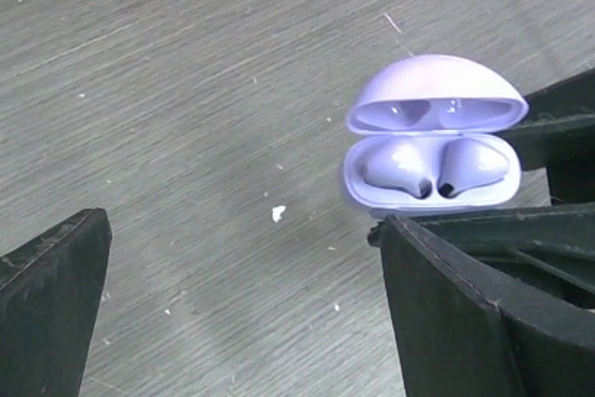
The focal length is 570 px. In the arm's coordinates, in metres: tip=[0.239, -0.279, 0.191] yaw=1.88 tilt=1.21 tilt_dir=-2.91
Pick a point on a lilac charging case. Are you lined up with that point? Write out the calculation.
Lilac charging case: at (433, 99)
Going straight down, the gripper lands at: (181, 289)
Offset right in the image: about 0.044 m
Offset up in the image: about 0.029 m
Image right, in the arm's axes = (cos(yaw), sin(yaw)) = (cos(1.88), sin(1.88)) = (-0.304, 0.953)
Image up, in the arm's axes = (-sin(yaw), cos(yaw)) = (-0.953, -0.304)
Move = offset right * image right + offset up * image up = 0.044 * (-0.304, 0.953) + 0.029 * (-0.953, -0.304) = (-0.041, 0.033) m
Target = tip + move = (0.239, -0.279) + (-0.041, 0.033) = (0.198, -0.246) m
Distance to move = sqrt((-0.041)^2 + 0.033^2) = 0.053 m
Lined up (within 0.02 m)? 0.053 >= 0.02, so no
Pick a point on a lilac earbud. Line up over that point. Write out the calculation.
Lilac earbud: at (473, 165)
Going straight down, the gripper lands at: (181, 289)
Offset right in the image: about 0.056 m
Offset up in the image: about 0.014 m
Image right, in the arm's axes = (cos(yaw), sin(yaw)) = (cos(1.88), sin(1.88)) = (-0.304, 0.953)
Image up, in the arm's axes = (-sin(yaw), cos(yaw)) = (-0.953, -0.304)
Move = offset right * image right + offset up * image up = 0.056 * (-0.304, 0.953) + 0.014 * (-0.953, -0.304) = (-0.030, 0.049) m
Target = tip + move = (0.239, -0.279) + (-0.030, 0.049) = (0.209, -0.230) m
Distance to move = sqrt((-0.030)^2 + 0.049^2) = 0.057 m
Lined up before moving (within 0.02 m)? 0.057 >= 0.02, so no
